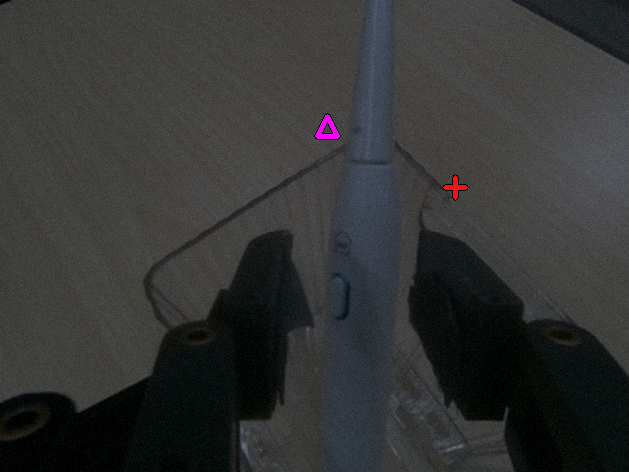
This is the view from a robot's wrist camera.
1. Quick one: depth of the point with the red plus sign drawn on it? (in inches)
10.6
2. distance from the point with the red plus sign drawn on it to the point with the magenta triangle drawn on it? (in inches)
3.8
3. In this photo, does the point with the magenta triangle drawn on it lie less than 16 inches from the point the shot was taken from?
Yes.
